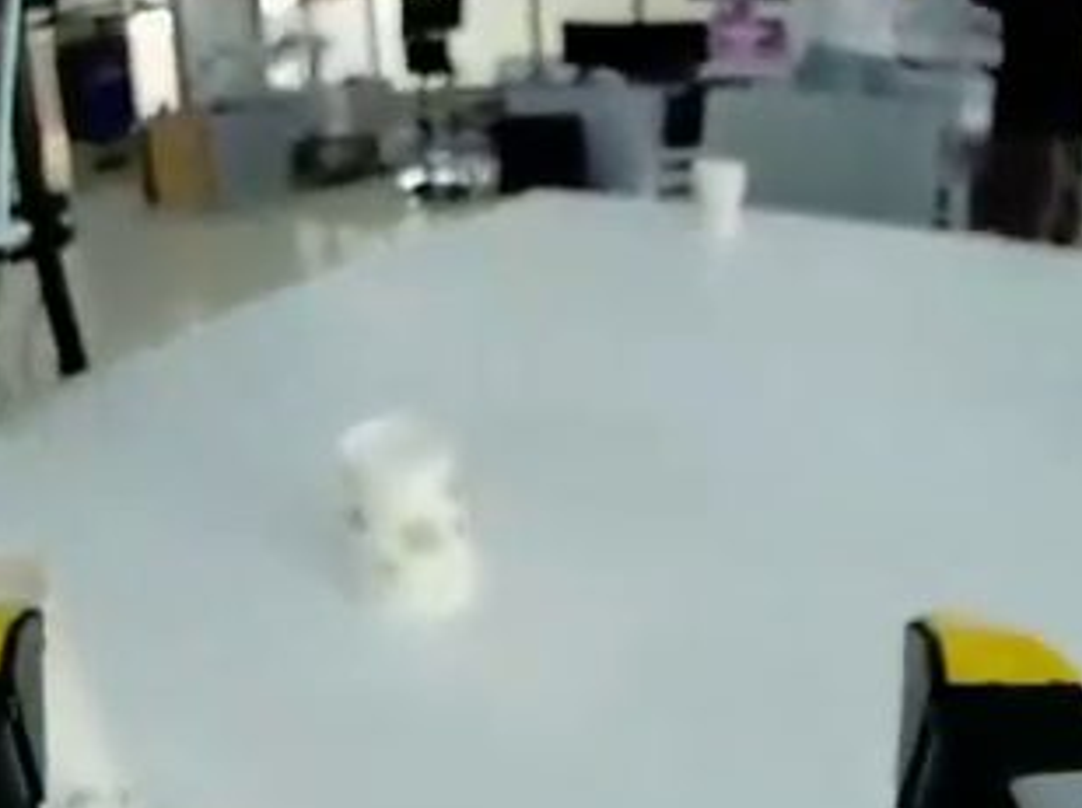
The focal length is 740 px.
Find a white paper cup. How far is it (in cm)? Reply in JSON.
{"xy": [407, 522], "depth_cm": 32.1}
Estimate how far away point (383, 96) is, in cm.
521.8
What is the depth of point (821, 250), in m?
0.86
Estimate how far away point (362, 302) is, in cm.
78.8
